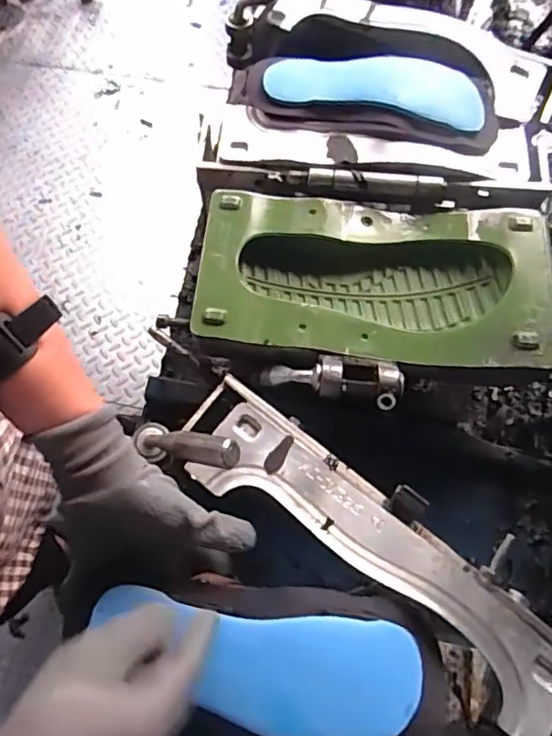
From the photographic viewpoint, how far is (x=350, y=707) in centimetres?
41.8

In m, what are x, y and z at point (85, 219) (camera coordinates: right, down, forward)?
(-0.536, -0.421, 1.512)

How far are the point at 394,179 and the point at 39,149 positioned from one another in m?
1.370

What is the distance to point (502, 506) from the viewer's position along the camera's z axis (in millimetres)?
652

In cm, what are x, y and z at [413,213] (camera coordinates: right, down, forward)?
(14.2, -16.4, 59.4)

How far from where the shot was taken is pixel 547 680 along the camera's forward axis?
1.541 ft

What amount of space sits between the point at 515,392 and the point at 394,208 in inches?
10.54

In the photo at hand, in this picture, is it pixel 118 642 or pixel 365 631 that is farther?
pixel 365 631

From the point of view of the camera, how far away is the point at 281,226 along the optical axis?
1.882ft

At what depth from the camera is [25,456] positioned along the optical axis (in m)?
0.532

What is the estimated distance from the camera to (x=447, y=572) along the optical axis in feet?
1.538

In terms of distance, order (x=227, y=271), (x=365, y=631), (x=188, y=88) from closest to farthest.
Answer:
1. (x=365, y=631)
2. (x=227, y=271)
3. (x=188, y=88)

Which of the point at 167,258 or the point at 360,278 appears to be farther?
the point at 167,258

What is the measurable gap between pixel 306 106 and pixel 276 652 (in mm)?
522

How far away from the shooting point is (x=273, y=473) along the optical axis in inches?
19.43

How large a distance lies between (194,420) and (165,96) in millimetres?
1443

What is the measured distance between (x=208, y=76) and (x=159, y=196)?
47.6 centimetres

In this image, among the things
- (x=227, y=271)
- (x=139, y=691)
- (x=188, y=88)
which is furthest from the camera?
(x=188, y=88)

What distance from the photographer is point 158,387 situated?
666mm

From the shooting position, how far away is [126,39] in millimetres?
1692

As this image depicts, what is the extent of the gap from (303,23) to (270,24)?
0.043 m

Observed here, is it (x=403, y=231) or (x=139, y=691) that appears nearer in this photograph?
(x=139, y=691)

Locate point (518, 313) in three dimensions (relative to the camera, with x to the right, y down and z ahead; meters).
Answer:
(0.223, -0.053, 0.544)
